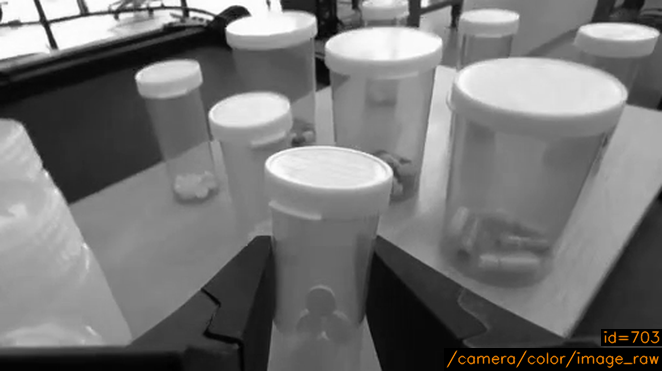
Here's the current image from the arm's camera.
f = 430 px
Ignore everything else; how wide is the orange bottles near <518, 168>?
0.042 m
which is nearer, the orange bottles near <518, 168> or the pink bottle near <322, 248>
the pink bottle
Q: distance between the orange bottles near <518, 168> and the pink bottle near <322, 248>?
0.076 m
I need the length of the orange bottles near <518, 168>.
0.081 m
